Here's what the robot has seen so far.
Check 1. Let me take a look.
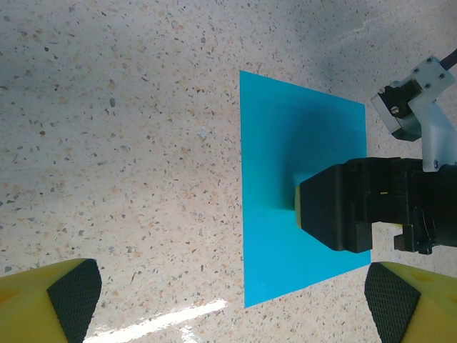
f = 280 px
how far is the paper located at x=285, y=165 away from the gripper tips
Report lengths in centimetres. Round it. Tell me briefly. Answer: 17 centimeters from the fingertips.
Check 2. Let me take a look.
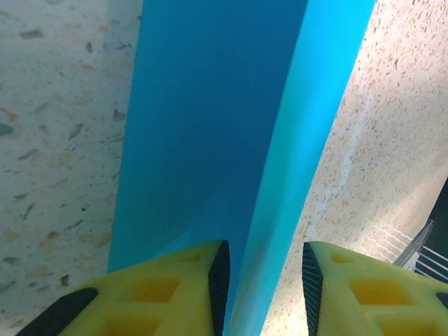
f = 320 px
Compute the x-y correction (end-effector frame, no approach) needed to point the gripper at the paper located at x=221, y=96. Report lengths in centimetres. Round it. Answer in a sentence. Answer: 1 centimeter left and 4 centimeters up should do it.
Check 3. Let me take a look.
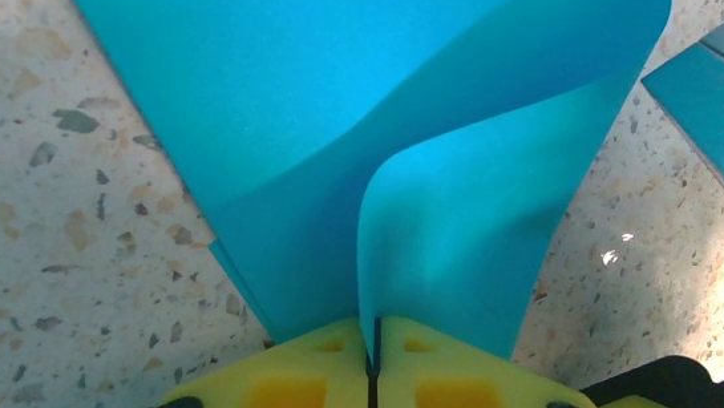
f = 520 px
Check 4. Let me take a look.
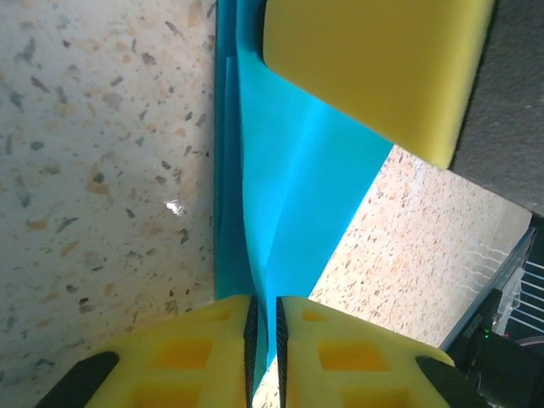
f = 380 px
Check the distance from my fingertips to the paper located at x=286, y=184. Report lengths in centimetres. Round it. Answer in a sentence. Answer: The paper located at x=286, y=184 is 3 centimeters away.
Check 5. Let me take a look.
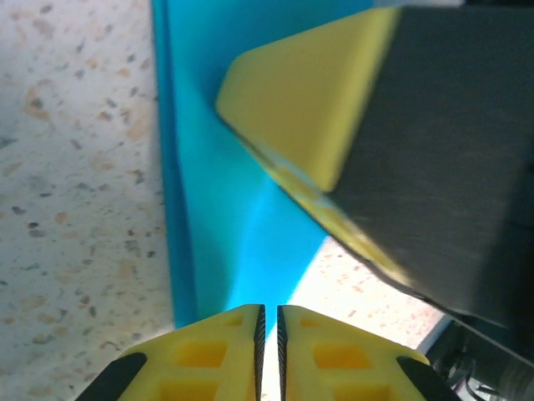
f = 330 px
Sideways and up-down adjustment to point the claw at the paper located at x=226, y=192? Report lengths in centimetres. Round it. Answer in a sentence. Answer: Go 1 centimeter left and 3 centimeters up.
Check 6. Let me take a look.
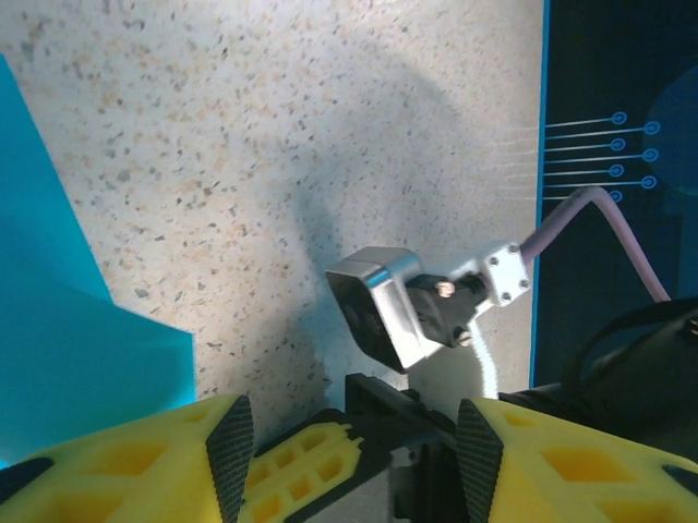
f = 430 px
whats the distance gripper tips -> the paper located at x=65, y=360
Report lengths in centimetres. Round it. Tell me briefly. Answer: approx 8 centimeters
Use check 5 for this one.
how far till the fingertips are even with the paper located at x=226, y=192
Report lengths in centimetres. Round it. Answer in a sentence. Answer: It's 2 centimeters.
